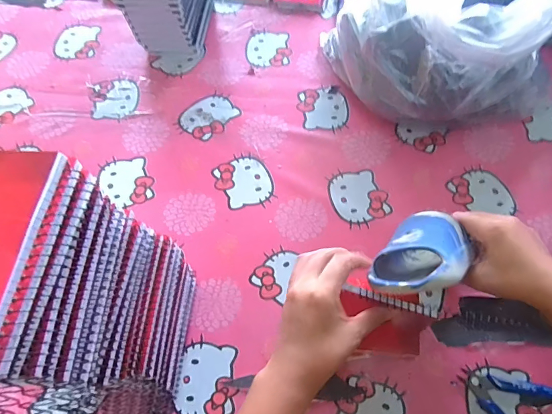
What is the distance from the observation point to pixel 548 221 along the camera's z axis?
0.466 metres

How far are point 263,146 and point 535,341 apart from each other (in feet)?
1.387

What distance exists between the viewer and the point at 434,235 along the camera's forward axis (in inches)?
13.28

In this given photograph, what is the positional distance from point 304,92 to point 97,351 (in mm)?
465

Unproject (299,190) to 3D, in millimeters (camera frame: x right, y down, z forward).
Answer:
(34, -20, 532)

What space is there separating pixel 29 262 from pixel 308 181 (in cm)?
36.0

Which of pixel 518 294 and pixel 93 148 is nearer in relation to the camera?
pixel 518 294

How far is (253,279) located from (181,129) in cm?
26.3

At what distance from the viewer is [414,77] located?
472 mm

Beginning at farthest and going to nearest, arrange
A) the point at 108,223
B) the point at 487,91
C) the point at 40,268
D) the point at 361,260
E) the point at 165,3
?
the point at 165,3 > the point at 487,91 > the point at 361,260 > the point at 108,223 > the point at 40,268

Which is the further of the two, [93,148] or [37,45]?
[37,45]

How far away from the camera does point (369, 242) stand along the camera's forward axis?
47.9 centimetres

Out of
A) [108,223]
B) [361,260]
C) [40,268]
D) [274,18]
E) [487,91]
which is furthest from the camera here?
[274,18]

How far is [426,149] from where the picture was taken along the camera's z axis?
542 mm

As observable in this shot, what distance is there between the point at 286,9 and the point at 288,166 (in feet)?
1.070

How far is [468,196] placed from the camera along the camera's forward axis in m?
0.496

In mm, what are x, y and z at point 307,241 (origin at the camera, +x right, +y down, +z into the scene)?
(41, 45, 492)

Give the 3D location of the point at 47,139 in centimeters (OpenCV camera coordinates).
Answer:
(-33.2, -9.5, 62.7)

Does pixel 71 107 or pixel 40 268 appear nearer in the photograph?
pixel 40 268

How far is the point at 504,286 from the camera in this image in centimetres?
33.1

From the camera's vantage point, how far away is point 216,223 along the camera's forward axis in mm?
522

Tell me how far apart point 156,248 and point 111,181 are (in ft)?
0.773

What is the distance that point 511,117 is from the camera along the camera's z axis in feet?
1.782
